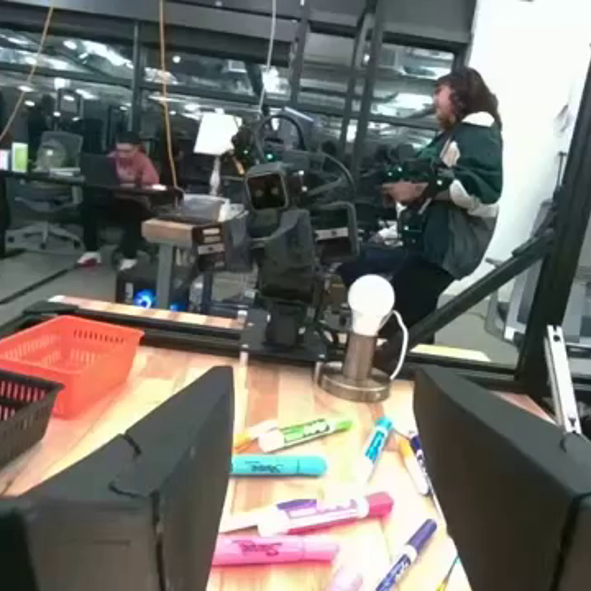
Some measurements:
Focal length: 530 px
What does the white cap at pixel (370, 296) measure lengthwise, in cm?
About 7.8 centimeters.
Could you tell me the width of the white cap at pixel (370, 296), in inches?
About 2.1 inches.
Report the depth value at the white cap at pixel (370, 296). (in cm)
About 67.2 centimeters.
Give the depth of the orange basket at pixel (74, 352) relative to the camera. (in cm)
About 65.9 centimeters.
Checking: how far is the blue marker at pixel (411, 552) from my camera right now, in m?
About 0.395 meters.
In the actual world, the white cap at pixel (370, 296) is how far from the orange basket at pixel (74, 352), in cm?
About 37.5 centimeters.
